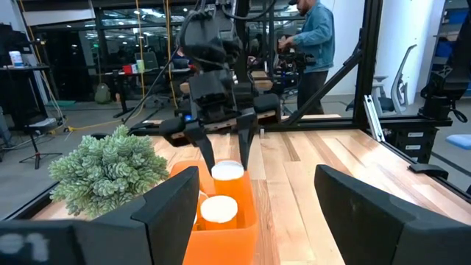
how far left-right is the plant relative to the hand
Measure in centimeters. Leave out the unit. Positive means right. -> -17.7
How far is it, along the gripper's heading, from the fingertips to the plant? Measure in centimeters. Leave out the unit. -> 17.8
